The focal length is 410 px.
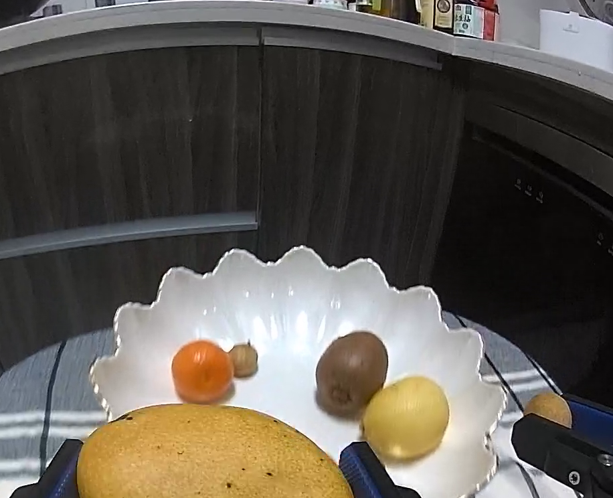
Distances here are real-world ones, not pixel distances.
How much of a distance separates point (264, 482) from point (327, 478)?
0.056 ft

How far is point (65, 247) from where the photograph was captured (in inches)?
25.71

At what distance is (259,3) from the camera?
1.871 feet

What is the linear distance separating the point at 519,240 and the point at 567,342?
0.619 feet

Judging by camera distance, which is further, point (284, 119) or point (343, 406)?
point (284, 119)

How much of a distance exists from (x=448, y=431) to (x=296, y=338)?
6.22 inches

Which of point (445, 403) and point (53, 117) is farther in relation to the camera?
point (53, 117)

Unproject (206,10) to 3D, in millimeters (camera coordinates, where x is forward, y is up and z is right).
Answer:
(550, 377, -127)

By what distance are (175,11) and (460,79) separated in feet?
1.743

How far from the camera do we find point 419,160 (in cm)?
81.8

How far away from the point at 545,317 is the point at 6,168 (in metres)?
0.929

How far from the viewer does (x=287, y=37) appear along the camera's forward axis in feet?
2.061

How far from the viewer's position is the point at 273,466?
3.41 inches

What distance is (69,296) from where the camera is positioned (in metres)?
0.698

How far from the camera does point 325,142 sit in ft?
2.425

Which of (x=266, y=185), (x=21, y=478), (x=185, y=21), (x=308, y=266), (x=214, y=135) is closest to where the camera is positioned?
(x=21, y=478)

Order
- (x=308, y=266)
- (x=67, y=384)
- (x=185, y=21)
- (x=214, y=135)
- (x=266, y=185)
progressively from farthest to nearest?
(x=266, y=185), (x=214, y=135), (x=185, y=21), (x=308, y=266), (x=67, y=384)

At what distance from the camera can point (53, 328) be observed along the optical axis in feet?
2.346

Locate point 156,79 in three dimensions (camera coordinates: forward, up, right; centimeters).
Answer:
(59.4, 28.3, -22.1)

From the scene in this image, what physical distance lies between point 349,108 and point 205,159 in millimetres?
274

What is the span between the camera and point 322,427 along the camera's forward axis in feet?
0.934

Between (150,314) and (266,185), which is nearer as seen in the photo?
(150,314)

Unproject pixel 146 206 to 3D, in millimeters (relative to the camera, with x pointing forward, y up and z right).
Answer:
(686, 82, -276)
